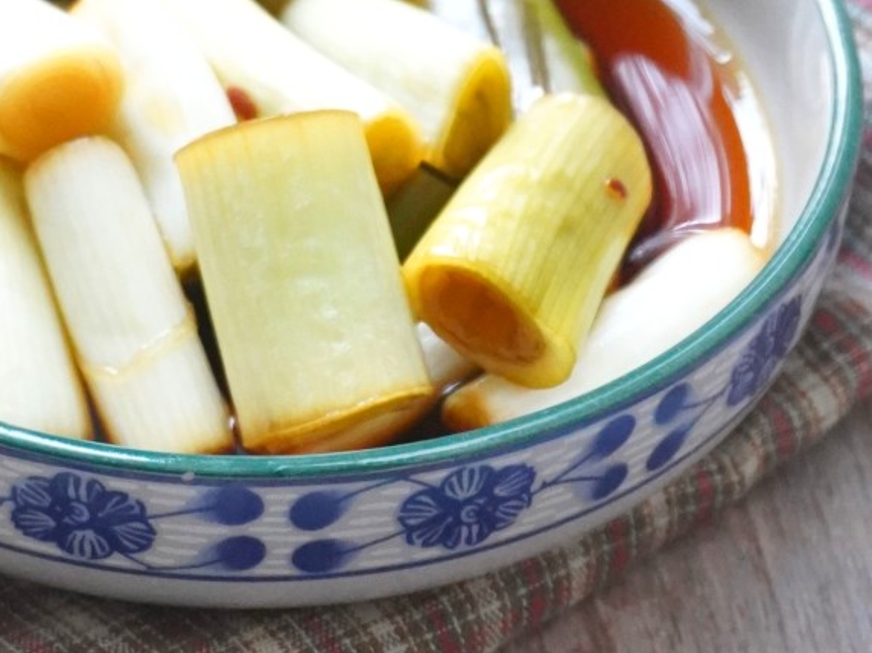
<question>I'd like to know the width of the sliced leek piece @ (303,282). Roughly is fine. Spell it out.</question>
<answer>twenty-two millimetres</answer>
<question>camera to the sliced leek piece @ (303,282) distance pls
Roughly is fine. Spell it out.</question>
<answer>three hundred fifty-eight millimetres</answer>
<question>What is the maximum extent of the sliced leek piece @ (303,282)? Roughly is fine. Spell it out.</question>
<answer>thirty-eight millimetres</answer>
